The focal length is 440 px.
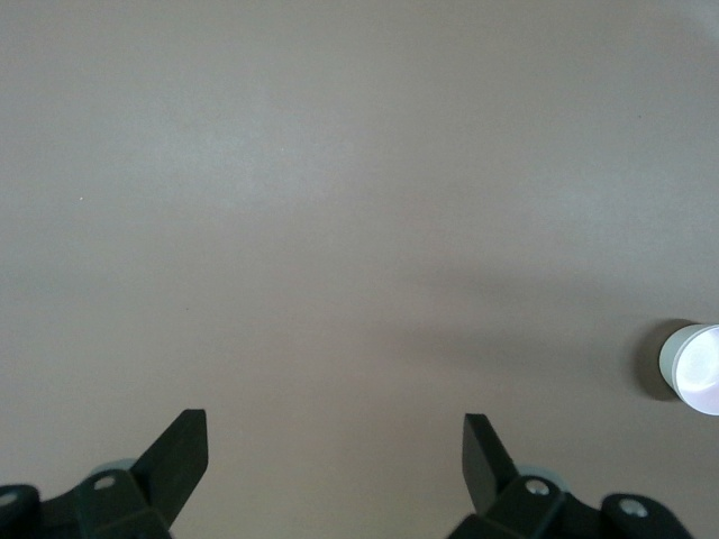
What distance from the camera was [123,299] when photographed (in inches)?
23.74

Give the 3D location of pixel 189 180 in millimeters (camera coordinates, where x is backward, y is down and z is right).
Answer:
(-583, -127, -234)

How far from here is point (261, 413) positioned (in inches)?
24.20

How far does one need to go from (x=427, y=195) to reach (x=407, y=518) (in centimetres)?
45.9

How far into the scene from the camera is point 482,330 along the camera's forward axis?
59.6 cm

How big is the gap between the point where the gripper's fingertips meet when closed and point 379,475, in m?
0.507

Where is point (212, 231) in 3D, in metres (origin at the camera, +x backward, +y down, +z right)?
(-0.590, -0.058, -0.204)

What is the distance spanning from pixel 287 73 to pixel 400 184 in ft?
0.678

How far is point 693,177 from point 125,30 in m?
0.770

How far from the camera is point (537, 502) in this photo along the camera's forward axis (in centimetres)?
10.0

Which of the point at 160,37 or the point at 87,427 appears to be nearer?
the point at 160,37

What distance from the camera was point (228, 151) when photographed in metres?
0.578

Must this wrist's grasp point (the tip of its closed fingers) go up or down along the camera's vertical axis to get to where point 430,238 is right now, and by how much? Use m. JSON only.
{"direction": "up", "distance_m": 0.110}

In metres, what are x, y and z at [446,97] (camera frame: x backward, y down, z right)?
(-0.564, -0.231, 0.109)

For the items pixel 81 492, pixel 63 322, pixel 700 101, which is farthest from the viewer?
pixel 63 322

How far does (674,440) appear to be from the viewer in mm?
604

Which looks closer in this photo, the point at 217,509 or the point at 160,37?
the point at 160,37

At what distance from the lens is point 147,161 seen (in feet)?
1.908

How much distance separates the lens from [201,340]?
0.607 m

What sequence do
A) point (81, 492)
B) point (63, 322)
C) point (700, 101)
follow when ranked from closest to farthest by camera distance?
point (81, 492) < point (700, 101) < point (63, 322)

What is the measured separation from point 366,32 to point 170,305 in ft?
1.479

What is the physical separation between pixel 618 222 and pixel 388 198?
30.9 cm

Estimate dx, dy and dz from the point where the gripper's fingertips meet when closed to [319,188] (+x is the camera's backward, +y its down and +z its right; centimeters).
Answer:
(-41.6, -17.7, -4.7)

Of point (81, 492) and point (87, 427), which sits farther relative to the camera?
point (87, 427)

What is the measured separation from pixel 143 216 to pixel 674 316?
2.418 ft

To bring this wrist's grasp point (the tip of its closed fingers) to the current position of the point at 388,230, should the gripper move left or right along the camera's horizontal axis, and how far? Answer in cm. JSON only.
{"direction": "right", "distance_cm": 4.4}

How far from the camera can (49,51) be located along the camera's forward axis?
0.568m
